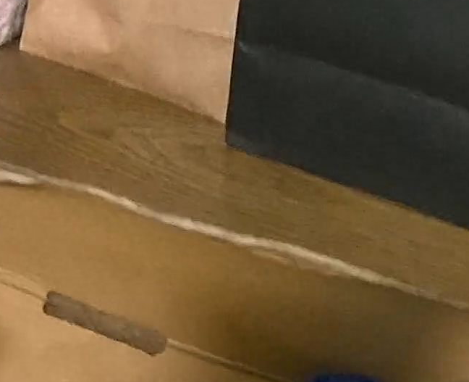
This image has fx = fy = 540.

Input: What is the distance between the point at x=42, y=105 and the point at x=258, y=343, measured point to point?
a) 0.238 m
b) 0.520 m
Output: a)
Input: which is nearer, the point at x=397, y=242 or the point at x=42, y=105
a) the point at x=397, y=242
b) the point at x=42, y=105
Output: a)
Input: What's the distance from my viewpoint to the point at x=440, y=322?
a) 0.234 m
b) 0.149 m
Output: b)
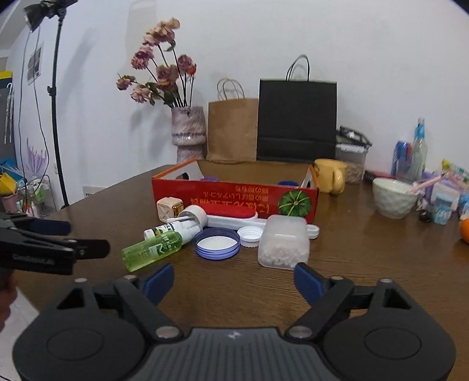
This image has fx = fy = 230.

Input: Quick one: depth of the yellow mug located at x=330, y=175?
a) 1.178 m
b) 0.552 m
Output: b)
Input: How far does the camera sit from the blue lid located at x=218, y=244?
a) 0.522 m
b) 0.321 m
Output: b)
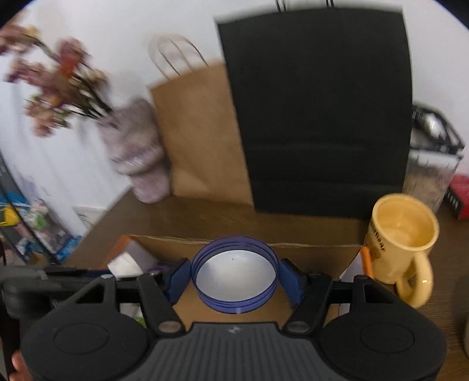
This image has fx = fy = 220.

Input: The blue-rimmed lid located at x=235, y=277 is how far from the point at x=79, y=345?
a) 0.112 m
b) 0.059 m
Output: a)
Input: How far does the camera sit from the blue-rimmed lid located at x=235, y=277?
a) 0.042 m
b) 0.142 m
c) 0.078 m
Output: b)
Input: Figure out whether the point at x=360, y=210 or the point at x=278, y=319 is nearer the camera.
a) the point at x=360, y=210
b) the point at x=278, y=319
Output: b)
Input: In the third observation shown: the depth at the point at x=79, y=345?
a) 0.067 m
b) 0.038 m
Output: b)
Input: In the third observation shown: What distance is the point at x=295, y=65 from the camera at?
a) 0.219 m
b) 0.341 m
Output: a)
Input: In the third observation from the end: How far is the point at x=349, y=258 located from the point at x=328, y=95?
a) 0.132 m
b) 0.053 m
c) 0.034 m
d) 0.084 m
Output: d)
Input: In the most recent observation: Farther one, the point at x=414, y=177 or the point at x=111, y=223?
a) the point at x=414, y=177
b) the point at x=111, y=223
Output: b)
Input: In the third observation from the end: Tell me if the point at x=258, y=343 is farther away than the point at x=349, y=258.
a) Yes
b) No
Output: b)
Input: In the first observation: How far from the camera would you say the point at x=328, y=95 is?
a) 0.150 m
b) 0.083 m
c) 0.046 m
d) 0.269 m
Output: d)
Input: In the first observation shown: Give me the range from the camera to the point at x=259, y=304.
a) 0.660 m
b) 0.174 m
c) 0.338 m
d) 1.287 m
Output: b)
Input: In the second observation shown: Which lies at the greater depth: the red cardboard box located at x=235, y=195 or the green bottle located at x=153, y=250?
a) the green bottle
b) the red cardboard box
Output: b)
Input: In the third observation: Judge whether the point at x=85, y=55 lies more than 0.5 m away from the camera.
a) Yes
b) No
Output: b)
